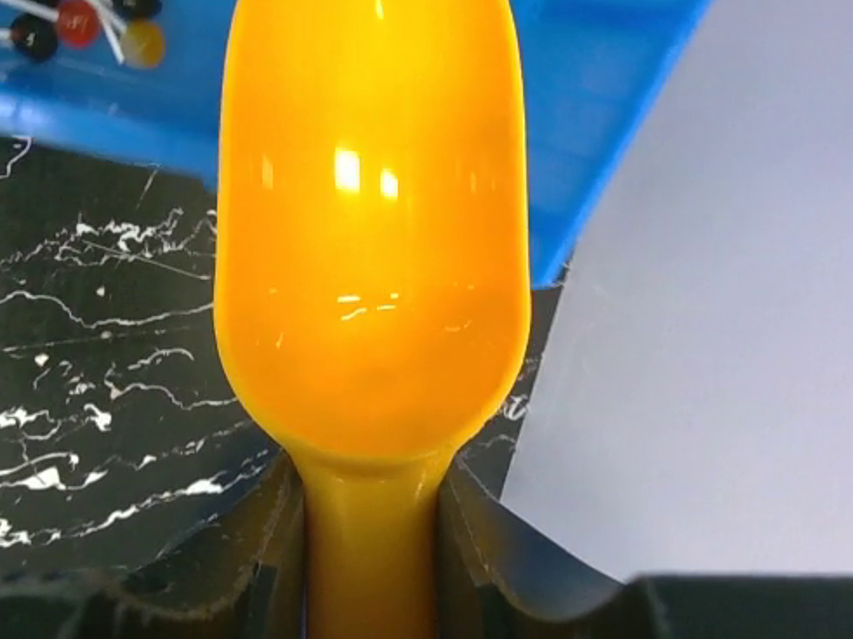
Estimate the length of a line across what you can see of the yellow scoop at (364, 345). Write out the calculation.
Physical span ≈ 5.4 cm
Opposite edges: (218, 345), (525, 345)
Span in the image = 525 − 218 = 307 px
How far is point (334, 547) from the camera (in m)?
0.11
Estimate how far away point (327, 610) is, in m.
0.12
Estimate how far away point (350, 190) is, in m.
0.11
